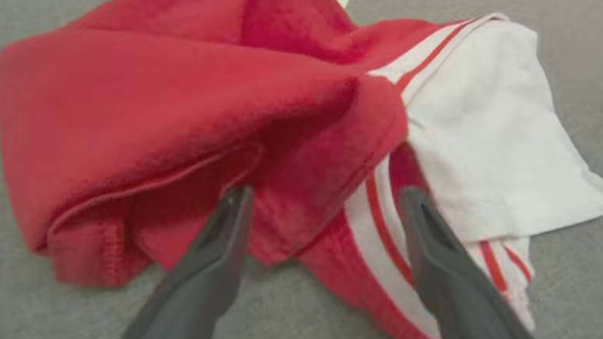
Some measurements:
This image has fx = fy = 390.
pixel <593, 46> or pixel <59, 39> in front: pixel <59, 39>
distance camera to pixel <139, 91> (centimeters): 12.6
pixel <125, 169> depth (from camera) (centimeters): 10.7
more distant of pixel <541, 329> / pixel <180, 135>: pixel <541, 329>
